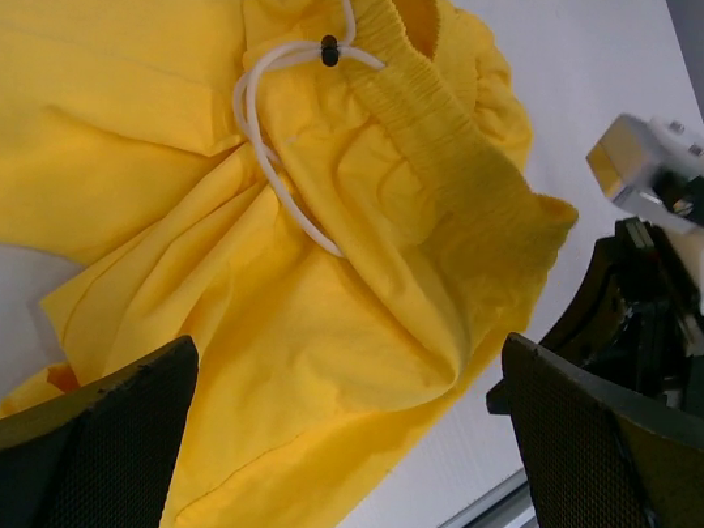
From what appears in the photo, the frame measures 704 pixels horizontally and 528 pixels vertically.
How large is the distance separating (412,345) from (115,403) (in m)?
0.223

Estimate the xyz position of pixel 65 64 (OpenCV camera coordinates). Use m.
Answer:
(-0.143, -0.099, 0.257)

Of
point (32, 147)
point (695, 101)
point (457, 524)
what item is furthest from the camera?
point (695, 101)

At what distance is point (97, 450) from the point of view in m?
0.091

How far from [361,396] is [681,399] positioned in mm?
165

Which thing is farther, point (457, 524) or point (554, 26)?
point (554, 26)

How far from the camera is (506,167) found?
12.67 inches

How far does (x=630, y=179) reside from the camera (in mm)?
207

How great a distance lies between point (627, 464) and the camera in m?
0.082

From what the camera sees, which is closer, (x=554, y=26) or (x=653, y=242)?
(x=653, y=242)

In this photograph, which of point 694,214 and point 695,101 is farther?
point 695,101

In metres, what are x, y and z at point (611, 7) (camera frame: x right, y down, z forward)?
(0.285, -0.281, 0.566)

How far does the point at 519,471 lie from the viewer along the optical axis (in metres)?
0.407

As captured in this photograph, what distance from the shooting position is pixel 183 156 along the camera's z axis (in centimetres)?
29.8

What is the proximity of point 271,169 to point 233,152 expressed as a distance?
0.031m

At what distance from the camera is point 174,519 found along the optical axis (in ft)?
0.802

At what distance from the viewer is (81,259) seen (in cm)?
27.5

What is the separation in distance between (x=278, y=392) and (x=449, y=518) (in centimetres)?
18.5

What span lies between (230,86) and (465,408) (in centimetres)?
28.2

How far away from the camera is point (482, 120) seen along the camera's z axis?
37.5 cm

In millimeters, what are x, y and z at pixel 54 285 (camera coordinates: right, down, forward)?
(-160, 12, 273)

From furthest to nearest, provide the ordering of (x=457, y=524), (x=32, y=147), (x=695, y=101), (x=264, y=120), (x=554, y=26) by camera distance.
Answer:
1. (x=695, y=101)
2. (x=554, y=26)
3. (x=457, y=524)
4. (x=264, y=120)
5. (x=32, y=147)

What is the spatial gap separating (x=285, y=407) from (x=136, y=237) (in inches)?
4.81
